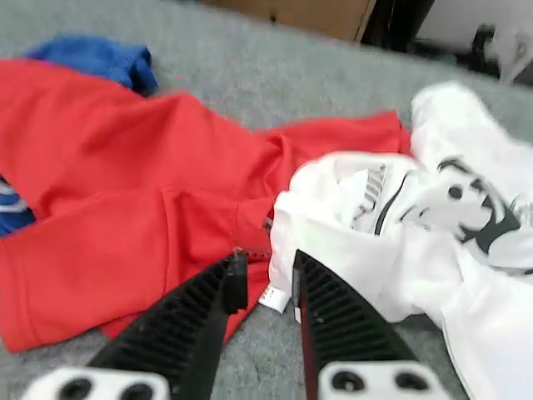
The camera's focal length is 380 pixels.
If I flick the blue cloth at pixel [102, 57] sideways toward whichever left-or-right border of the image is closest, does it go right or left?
left
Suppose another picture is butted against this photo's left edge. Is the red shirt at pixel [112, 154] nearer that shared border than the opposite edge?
yes
